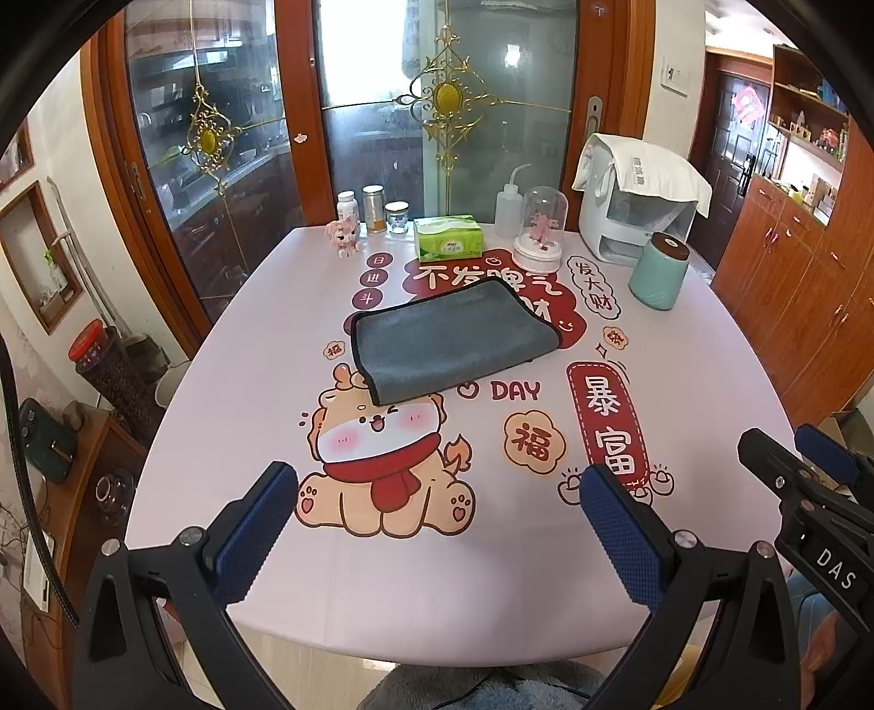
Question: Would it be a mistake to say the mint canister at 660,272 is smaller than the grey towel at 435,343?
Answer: No.

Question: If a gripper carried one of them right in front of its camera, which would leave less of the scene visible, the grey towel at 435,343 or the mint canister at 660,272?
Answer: The grey towel.

